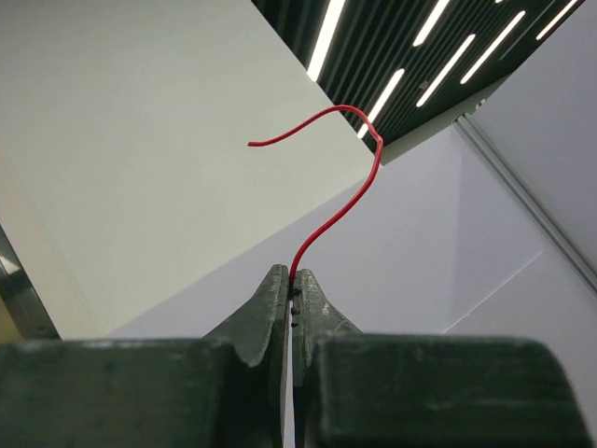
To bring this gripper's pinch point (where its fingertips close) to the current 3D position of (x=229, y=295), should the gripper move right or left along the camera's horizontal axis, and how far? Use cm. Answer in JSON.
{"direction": "left", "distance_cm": 12.8}

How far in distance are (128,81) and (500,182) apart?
0.97 m

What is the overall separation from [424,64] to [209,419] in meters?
3.14

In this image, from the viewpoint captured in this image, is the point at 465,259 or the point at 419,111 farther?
the point at 419,111

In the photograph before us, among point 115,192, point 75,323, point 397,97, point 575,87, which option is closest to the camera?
point 575,87

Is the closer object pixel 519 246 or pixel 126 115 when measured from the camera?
pixel 519 246

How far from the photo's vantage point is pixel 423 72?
114.17 inches

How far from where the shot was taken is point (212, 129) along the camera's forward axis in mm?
1048

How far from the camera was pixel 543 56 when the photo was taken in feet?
2.50

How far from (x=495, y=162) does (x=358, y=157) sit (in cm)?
33.6

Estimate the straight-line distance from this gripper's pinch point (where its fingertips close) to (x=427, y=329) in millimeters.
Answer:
737

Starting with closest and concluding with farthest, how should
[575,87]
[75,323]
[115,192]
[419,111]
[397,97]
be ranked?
[575,87] < [75,323] < [115,192] < [397,97] < [419,111]

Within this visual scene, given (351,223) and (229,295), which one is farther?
(351,223)

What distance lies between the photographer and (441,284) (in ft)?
2.79

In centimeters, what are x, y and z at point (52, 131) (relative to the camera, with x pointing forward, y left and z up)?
(98.4, 60.7, 22.9)

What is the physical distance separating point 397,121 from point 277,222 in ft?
8.82

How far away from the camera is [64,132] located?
0.99m

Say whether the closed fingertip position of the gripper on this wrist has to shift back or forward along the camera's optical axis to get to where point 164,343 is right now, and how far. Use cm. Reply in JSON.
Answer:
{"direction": "back", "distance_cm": 11.5}

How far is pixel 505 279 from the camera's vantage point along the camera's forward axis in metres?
0.88

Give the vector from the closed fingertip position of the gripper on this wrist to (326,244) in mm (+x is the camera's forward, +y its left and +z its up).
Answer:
(698, -61, -23)

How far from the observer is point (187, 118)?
1.05 metres

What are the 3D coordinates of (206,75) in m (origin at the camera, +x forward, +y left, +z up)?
(1.088, 0.249, 0.402)

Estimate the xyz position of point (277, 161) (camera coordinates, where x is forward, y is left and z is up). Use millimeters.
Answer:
(1052, 55, 161)

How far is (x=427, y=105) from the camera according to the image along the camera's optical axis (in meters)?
3.40

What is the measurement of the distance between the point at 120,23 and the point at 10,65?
0.30 metres

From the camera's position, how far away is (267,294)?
0.369 ft

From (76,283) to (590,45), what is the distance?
111.4 centimetres
